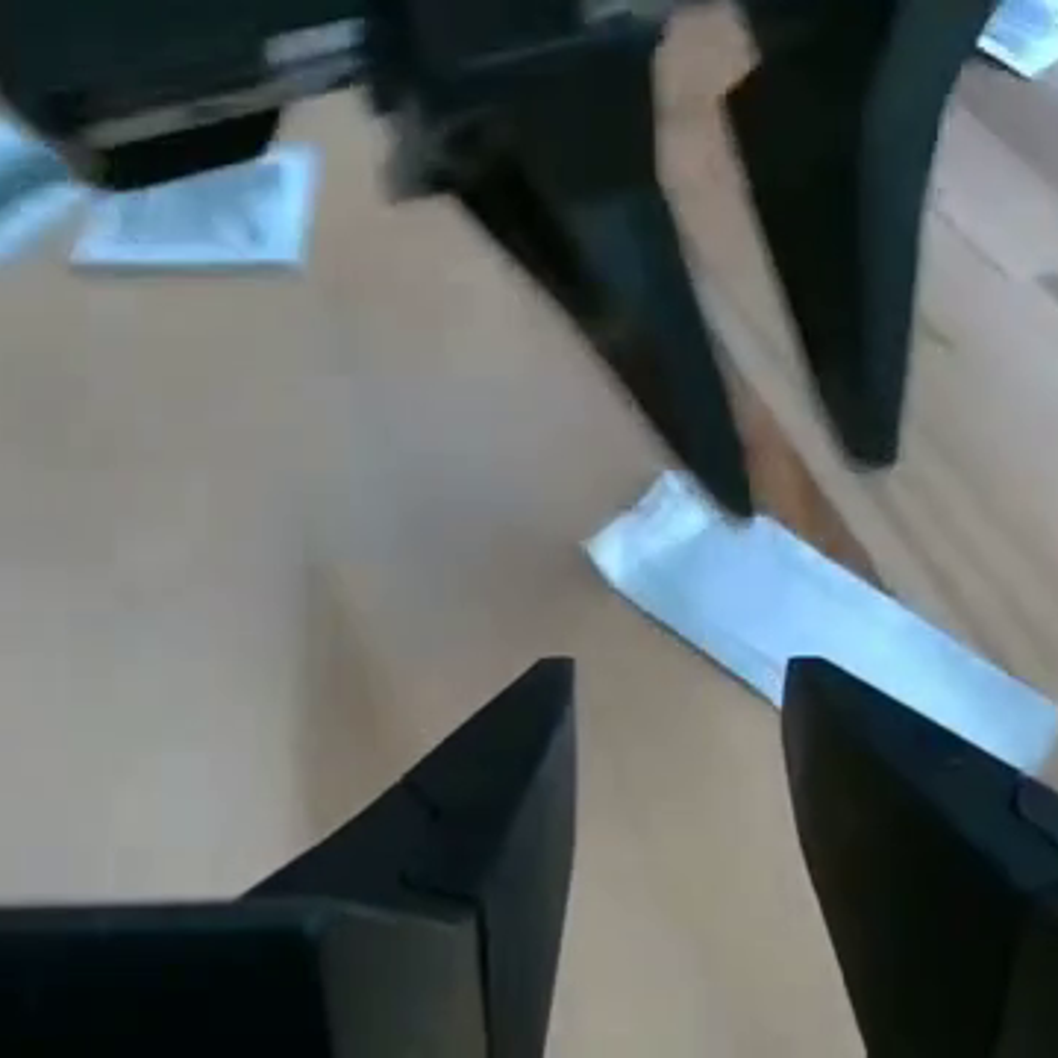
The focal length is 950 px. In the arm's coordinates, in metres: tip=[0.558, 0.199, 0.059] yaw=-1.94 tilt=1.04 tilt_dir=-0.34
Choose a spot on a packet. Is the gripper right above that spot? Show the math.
Packet: pixel (821, 630)
Going straight down, the gripper lands at: (685, 866)
Offset right in the picture ≈ 0.028 m
Offset up in the picture ≈ 0.045 m
Picture right, in the arm's axes = (cos(yaw), sin(yaw)) = (cos(-1.94), sin(-1.94)) = (-0.361, -0.933)
Picture up, in the arm's axes = (-sin(yaw), cos(yaw)) = (0.933, -0.361)
Move = offset right × picture right + offset up × picture up = 0.028 × (-0.361, -0.933) + 0.045 × (0.933, -0.361) = (0.032, -0.042) m
New position = tip + move = (0.558, 0.199) + (0.032, -0.042) = (0.590, 0.157) m
Distance to move = √(0.032² + (-0.042)²) = 0.053 m
Lined up (within 0.02 m)? 0.053 ≥ 0.02, so no
